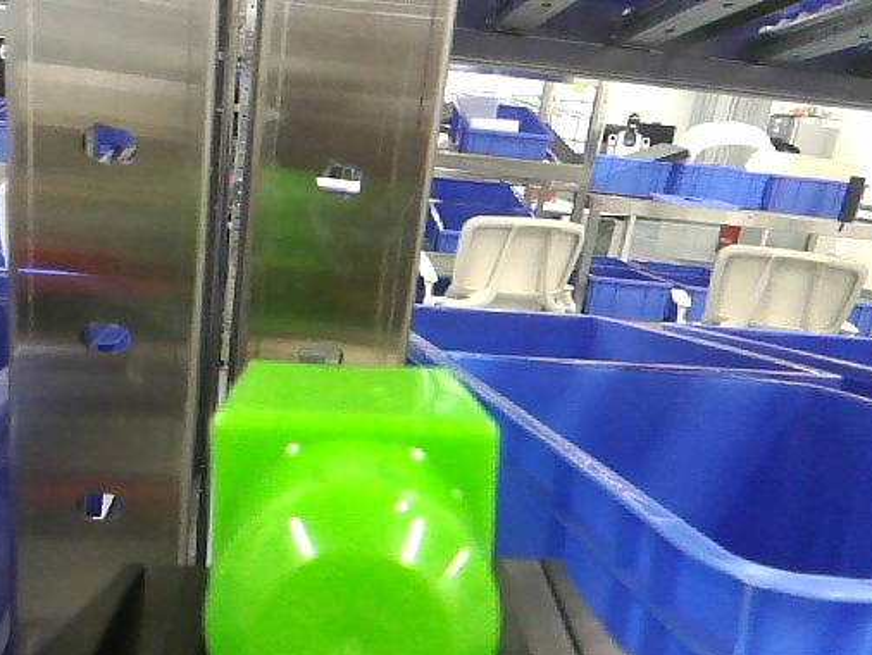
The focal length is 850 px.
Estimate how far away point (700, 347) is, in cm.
87.0
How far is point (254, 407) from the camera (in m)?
0.10
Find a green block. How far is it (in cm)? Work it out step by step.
Location: (352, 616)
Endpoints: (209, 594), (495, 594)
Size in the image = 495 - 209 = 286 px
Real size ≈ 3.0 cm
Distance from the camera = focal length * real size / size in the image = 850 * 3.0 / 286 = 8.9 cm
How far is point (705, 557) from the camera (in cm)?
24.7
